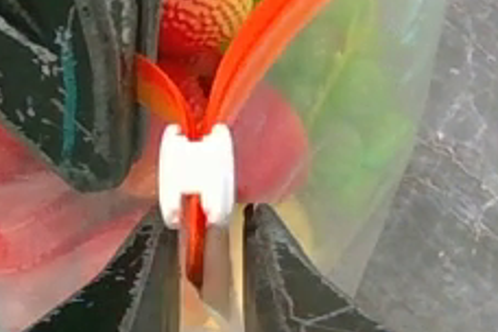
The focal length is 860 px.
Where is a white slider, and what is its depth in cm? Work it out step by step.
Pixel: (197, 175)
Edges: (158, 175), (234, 175)
Apparent size = 234 - 158 = 76 px
Actual size ≈ 1.3 cm
Depth = focal length * actual size / apparent size = 860 * 1.3 / 76 = 14.7 cm
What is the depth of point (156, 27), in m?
0.146
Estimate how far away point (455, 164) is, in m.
0.391
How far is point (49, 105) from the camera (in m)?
0.144
